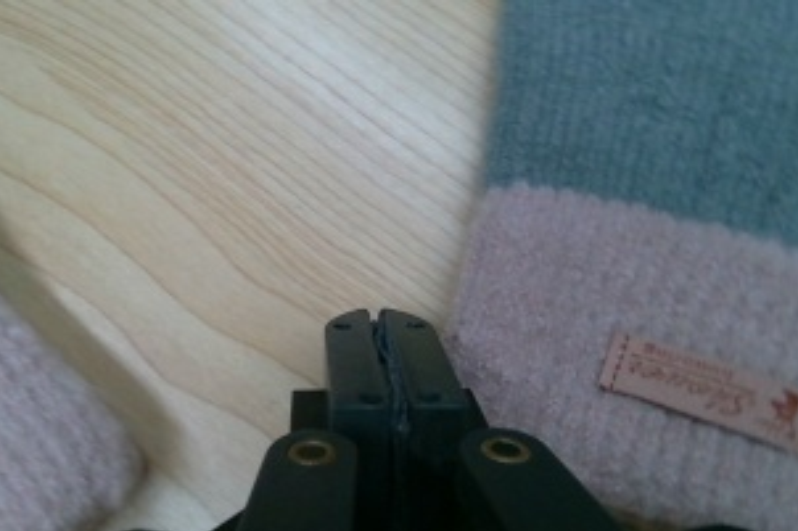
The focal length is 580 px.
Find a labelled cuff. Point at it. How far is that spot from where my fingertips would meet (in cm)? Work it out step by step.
Where the fingertips would meet: at (372, 350), depth ≈ 11.2 cm
Labelled cuff: at (667, 344), depth ≈ 8.9 cm
Forward = object depth - fingertip depth = 8.9 - 11.2 = -2.3 cm
Right of the fingertips ≈ 4.4 cm
Down from the fingertips ≈ -0.2 cm
Straight-line distance = √(forward² + right² + down²) = √((-2.3)² + 4.4² + (-0.2)²) = 5.0 cm
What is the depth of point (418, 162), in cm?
12.3
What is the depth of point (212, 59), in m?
0.133
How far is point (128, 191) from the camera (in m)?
0.130
